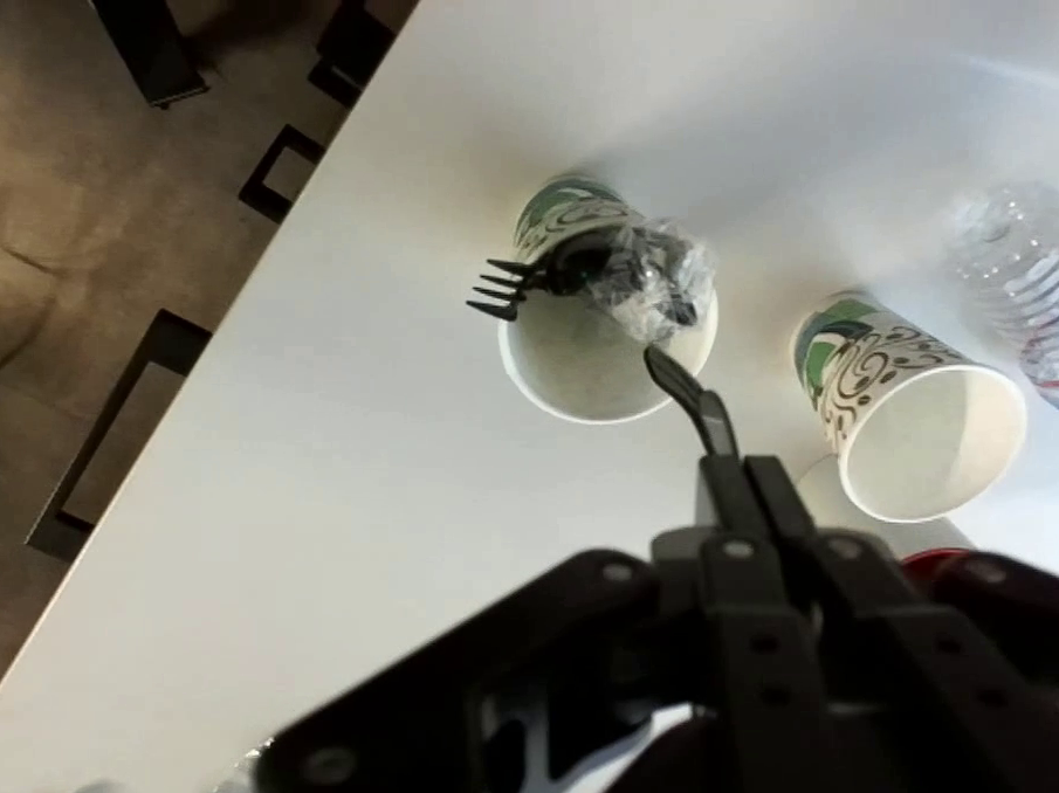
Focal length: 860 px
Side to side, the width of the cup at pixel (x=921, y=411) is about 11.5 cm.
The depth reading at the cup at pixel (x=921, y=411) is 44.2 cm.
